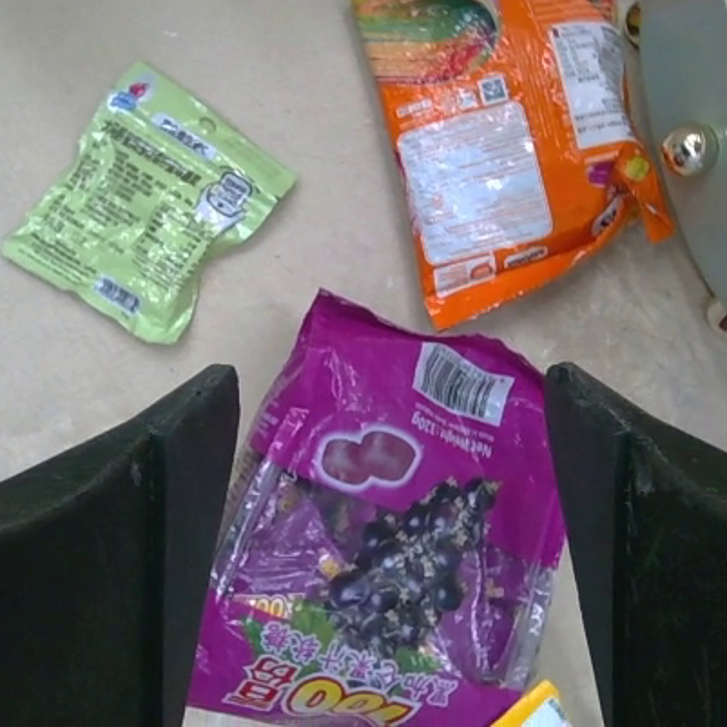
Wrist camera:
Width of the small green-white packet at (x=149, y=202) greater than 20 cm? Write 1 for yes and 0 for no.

0

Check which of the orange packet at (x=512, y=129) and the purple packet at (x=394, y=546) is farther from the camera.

orange packet

